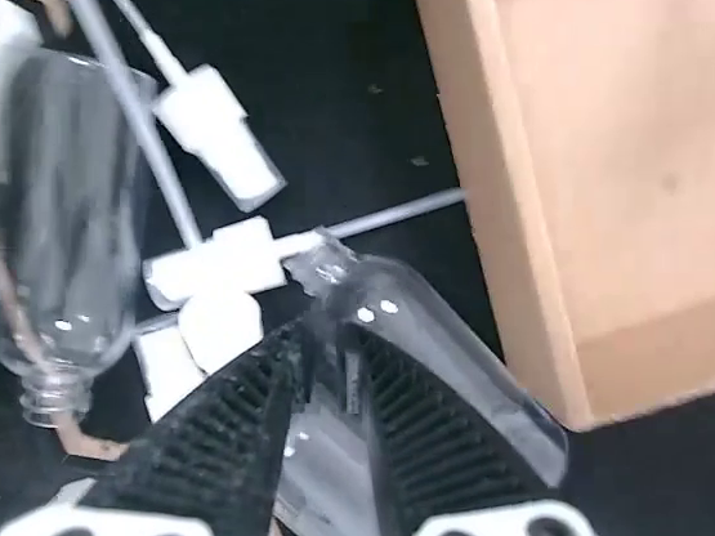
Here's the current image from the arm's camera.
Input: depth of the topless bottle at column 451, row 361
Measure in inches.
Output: 8in, roughly.
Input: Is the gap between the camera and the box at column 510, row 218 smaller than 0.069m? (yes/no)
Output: No.
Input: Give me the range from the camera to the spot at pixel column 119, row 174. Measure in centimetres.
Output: 18cm, roughly.
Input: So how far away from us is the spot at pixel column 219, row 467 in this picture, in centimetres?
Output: Maybe 9cm.
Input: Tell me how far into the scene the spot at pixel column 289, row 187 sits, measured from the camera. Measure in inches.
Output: I'd say 8in.
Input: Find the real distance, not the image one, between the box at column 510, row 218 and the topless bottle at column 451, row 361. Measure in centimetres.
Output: Just about 6cm.
